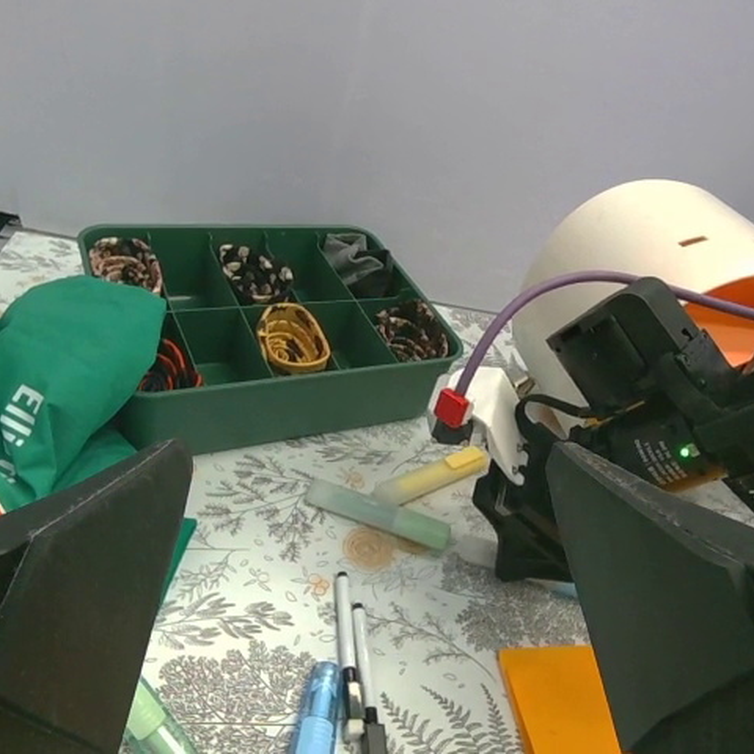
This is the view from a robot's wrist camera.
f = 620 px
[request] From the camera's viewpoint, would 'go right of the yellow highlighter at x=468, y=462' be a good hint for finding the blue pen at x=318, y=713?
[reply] no
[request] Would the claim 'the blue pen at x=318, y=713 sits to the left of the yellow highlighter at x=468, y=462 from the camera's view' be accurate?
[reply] yes
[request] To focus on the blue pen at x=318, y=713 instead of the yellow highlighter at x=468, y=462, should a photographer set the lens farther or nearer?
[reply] nearer
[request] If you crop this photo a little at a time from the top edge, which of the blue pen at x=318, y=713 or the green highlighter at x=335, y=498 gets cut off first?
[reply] the green highlighter
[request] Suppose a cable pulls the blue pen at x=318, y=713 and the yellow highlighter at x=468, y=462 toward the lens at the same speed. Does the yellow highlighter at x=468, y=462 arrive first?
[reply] no
